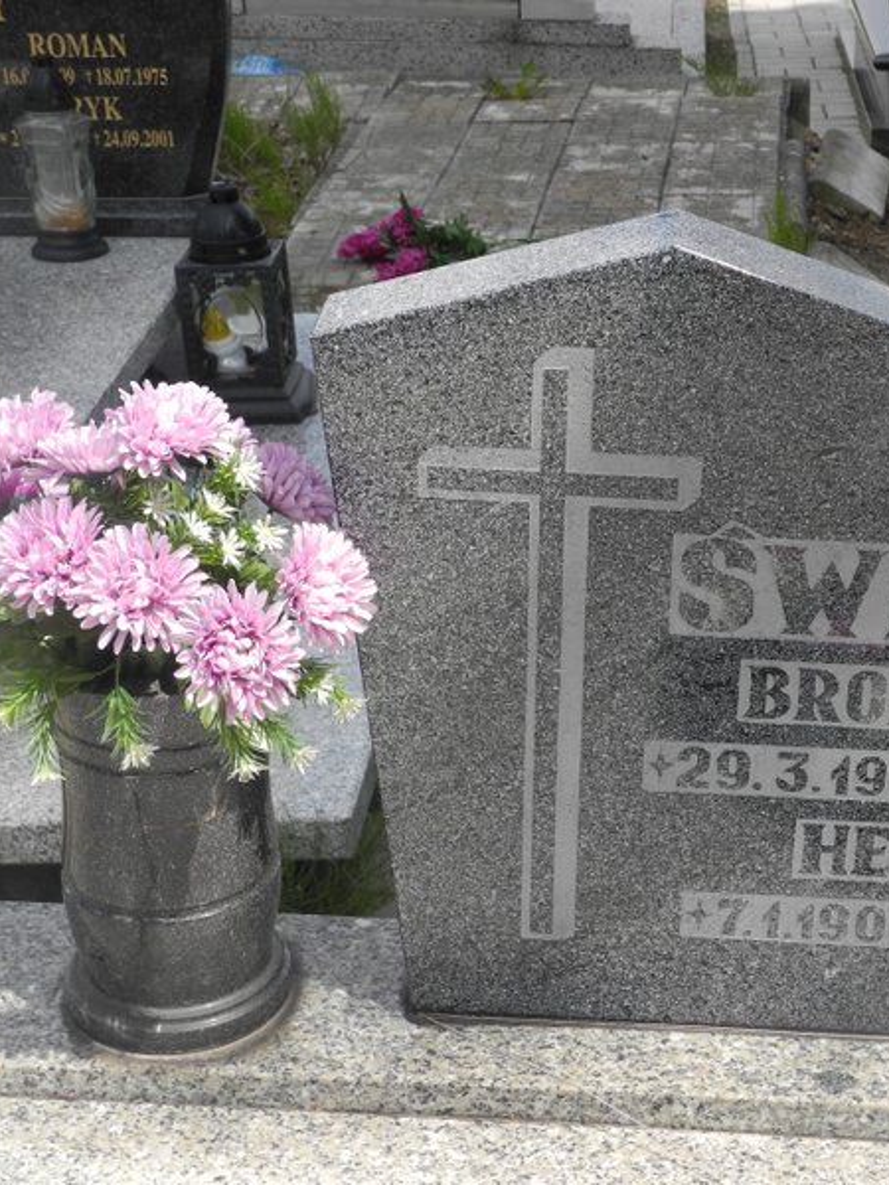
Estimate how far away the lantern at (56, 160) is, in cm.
374.6
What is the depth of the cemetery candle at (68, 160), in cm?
374.6
